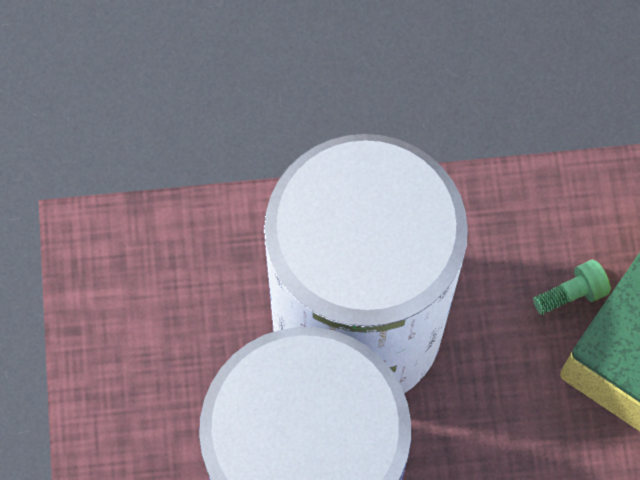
the can near (x=367, y=248) camera range (cm):
51
the bolt near (x=575, y=288) camera depth (cm):
63
the point at (x=409, y=227) depth estimate (cm):
52
distance from the bolt near (x=575, y=288) to the point at (x=219, y=339) (cm):
14
the point at (x=219, y=339) distance from viewpoint (cm):
63
the can near (x=367, y=248) to the point at (x=196, y=448) straight line (cm):
14
